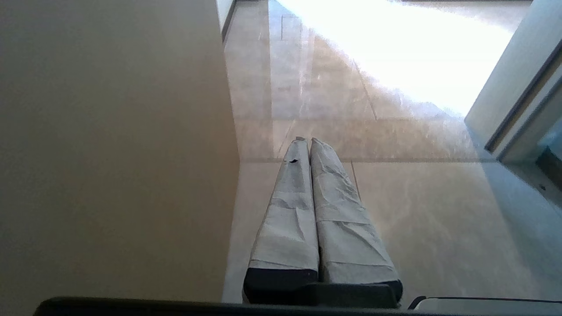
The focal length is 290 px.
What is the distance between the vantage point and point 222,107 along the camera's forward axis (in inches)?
28.58

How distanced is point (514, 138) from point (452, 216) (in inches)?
14.87

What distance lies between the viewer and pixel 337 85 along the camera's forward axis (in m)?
1.396

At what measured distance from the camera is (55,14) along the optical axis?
0.185 metres

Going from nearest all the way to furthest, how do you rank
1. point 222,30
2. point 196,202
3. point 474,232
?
point 196,202 → point 474,232 → point 222,30

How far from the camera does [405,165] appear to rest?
1.021 metres

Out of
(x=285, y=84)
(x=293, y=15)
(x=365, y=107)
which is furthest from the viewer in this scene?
(x=293, y=15)

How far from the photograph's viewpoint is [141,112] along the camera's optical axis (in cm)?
29.7

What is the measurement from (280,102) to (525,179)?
3.166ft

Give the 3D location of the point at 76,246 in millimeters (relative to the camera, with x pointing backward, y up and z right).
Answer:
(-201, -60, -144)

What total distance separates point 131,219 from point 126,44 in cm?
16.7

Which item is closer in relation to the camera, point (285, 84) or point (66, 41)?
point (66, 41)

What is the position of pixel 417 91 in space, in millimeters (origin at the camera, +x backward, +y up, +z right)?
(-1365, 344, 660)

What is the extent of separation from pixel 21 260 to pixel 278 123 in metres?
1.061

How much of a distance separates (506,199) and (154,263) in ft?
3.476

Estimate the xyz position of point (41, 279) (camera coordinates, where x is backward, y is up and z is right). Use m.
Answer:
(-0.172, -0.071, -0.144)

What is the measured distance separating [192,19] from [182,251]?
14.83 inches

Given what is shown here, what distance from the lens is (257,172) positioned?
3.277ft

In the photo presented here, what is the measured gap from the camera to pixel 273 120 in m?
1.199

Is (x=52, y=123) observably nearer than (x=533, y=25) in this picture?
Yes

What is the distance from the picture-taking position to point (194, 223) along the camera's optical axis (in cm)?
48.1

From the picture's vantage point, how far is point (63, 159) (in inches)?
7.48

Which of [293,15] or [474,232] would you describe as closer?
[474,232]
